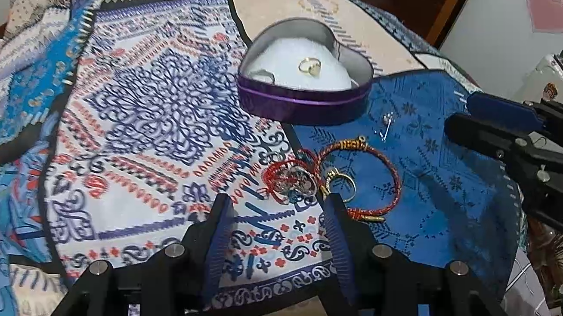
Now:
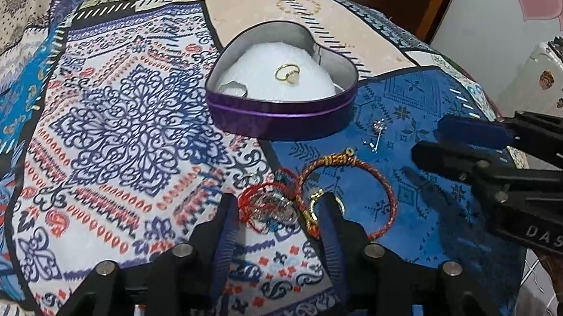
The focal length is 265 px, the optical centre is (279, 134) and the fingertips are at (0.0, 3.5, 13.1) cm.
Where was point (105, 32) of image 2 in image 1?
[133, 16]
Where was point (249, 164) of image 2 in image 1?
[273, 143]
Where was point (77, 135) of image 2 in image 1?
[112, 109]
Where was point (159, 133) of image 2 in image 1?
[191, 112]
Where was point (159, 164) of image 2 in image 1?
[193, 138]
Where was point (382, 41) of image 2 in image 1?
[394, 43]
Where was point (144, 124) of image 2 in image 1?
[176, 103]
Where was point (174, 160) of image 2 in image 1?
[207, 136]
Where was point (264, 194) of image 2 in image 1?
[287, 169]
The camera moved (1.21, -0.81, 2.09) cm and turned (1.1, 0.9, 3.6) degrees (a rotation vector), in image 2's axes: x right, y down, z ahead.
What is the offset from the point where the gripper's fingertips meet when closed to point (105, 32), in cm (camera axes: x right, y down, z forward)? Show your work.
In image 1: (133, 16)
Lens distortion: too large to triangulate
Estimated depth ≈ 22.7 cm
Right of the camera ≈ -19.0 cm
Down from the camera ≈ -11.1 cm
Offset = (right, down, depth) - fingertips = (-19.0, -11.1, 22.7) - (0.0, 3.5, 13.1) = (-19.0, -14.6, 9.6) cm
If I closed now, would that point be between the fingertips? no
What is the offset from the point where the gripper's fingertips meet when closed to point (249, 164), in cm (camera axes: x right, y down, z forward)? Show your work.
In image 1: (273, 143)
Lens distortion: small
Corrected for the turn = (273, 143) rotated by (-1.1, -0.9, -3.6) degrees = (270, 149)
Disparity in x = 270 - 249 = 21 px
Pixels from centre = 270 - 279 = -9 px
Depth = (focal length · move right - pixels from centre · move ahead) / disparity = (265 · 1.21 - (-9) · 2.09) / 21 = (320.65 - (-18.81)) / 21 = 339.46 / 21 = 16.2 cm
Right of the camera = (x - centre x) · depth / focal length = (249 - 279) · 16.2 / 265 = -1.8 cm
Down from the camera = (y - centre y) · depth / focal length = (164 - 134) · 16.2 / 265 = 1.8 cm
Offset = (right, down, depth) - fingertips = (-1.8, 1.8, 16.2) - (0.0, 3.5, 13.1) = (-1.8, -1.7, 3.1) cm
If I closed now, would that point be between the fingertips? no
